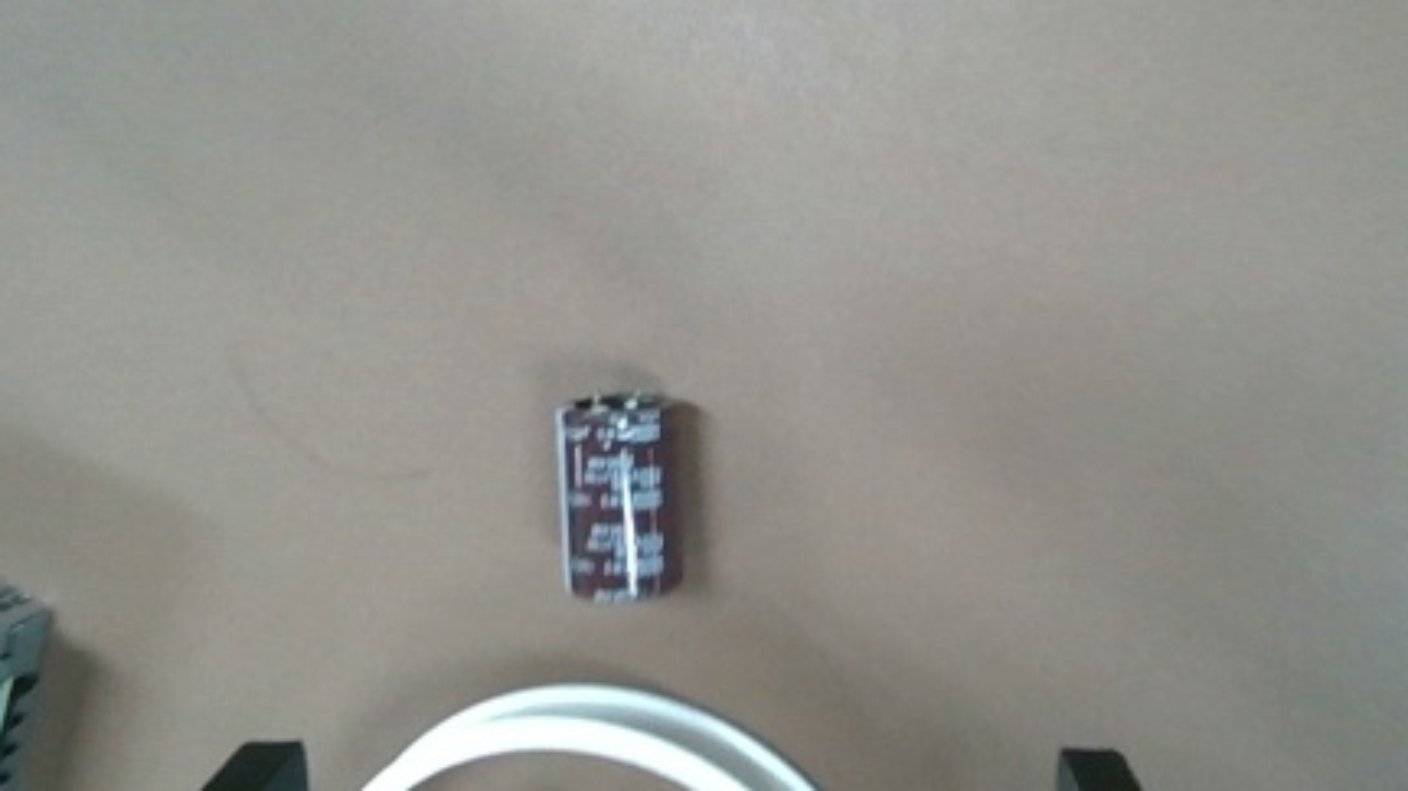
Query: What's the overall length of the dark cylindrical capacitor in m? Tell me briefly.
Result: About 0.050 metres, I think.
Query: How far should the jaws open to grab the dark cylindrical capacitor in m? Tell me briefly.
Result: About 0.027 metres across.
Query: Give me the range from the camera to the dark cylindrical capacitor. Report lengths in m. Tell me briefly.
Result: Its depth is about 0.298 metres.
